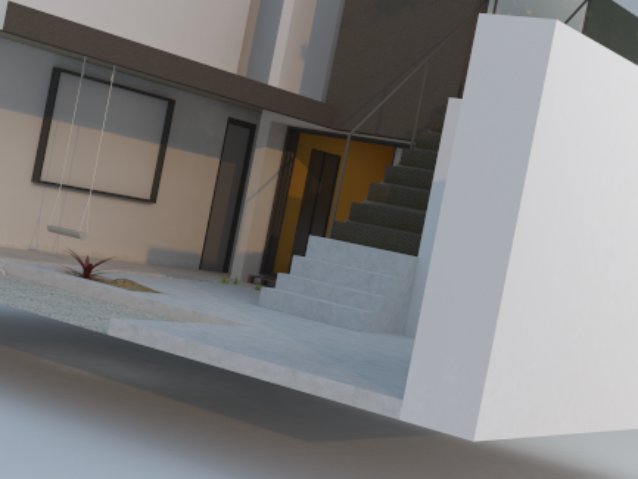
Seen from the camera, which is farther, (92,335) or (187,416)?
(92,335)

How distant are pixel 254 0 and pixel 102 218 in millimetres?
4143

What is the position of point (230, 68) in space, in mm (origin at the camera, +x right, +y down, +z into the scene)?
(-1136, -2201, 16756)

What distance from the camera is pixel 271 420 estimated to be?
1048 centimetres

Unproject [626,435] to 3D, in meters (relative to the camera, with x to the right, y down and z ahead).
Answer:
(3.32, 2.11, 13.98)

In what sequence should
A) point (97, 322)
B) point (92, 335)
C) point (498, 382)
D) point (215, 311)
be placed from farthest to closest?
point (92, 335)
point (215, 311)
point (97, 322)
point (498, 382)

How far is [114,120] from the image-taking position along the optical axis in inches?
598

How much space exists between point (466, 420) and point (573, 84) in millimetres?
2006

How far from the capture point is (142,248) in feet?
52.4

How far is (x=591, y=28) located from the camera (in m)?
14.3

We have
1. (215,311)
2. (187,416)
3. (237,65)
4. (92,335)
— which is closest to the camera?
(187,416)

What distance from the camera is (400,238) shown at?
40.8 feet

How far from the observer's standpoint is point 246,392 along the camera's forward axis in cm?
1174

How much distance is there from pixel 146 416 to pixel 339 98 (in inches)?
262

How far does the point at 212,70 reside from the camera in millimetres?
13483

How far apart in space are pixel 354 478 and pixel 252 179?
8.00m

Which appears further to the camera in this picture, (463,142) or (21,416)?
(21,416)

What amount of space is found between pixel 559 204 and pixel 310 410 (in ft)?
14.8

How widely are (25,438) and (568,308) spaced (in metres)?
3.42

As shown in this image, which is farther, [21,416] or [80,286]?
[80,286]

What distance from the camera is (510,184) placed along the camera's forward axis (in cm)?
717

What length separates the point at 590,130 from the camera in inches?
303

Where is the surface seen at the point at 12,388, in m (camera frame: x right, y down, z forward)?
(-2.27, 1.10, 9.68)
